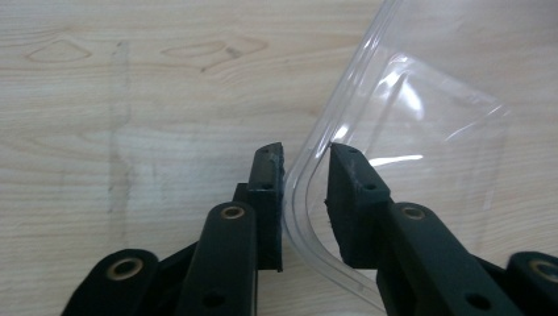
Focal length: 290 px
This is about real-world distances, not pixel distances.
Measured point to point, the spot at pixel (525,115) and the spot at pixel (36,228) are 271 millimeters apart.
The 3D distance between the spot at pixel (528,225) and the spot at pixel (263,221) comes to 154 millimeters.
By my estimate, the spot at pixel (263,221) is 78 millimeters from the camera.
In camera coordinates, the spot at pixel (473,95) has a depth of 179 millimeters.
